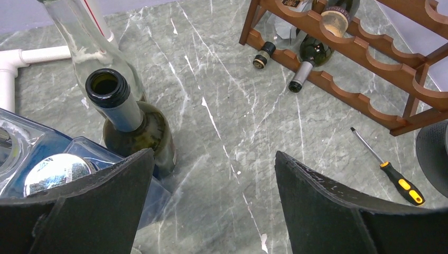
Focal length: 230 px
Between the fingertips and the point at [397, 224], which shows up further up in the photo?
The fingertips are further up in the photo.
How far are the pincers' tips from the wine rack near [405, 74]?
16.8 in in a straight line.
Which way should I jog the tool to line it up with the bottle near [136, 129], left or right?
Pretty sure it's left.
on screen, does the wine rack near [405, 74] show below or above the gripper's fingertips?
The wine rack near [405, 74] appears above the gripper's fingertips in the camera image.
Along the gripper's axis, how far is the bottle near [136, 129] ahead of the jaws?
The bottle near [136, 129] is 2.4 in ahead.
